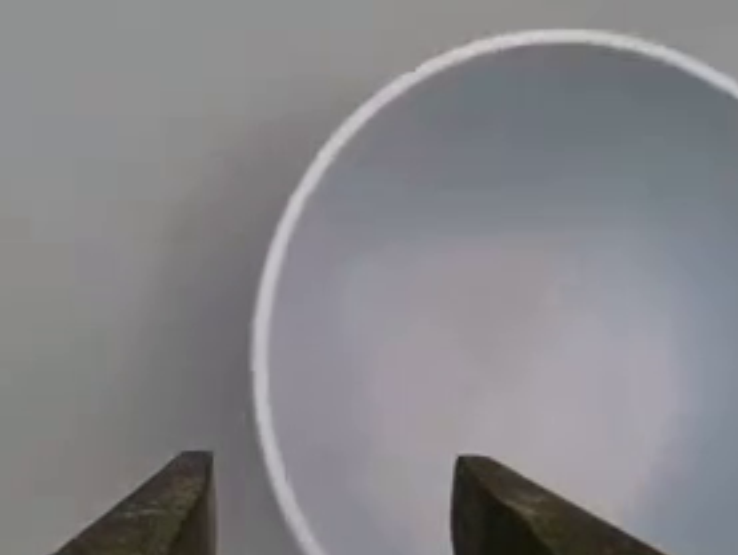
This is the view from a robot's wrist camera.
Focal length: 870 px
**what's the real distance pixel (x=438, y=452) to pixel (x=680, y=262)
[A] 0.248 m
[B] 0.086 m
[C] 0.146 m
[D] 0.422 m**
B

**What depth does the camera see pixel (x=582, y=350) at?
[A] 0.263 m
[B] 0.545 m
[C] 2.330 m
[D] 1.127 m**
A

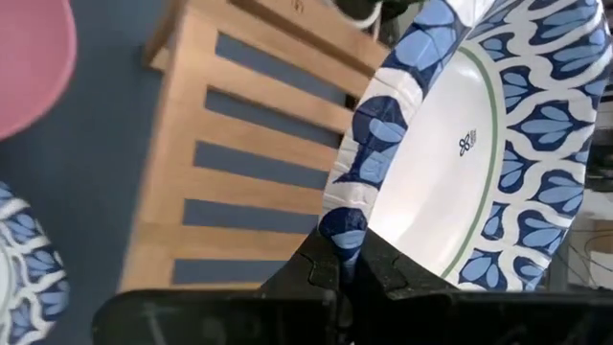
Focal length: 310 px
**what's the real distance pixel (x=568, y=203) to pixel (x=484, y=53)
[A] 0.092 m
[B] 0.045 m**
A

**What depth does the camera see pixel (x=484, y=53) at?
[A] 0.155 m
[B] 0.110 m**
A

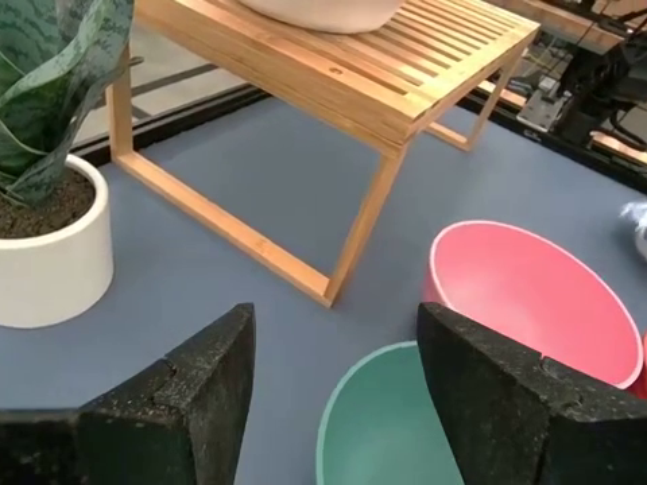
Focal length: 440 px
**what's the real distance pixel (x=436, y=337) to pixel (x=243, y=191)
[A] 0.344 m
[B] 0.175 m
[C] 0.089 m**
A

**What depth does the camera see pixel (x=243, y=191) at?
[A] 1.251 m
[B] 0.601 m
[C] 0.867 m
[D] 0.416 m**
D

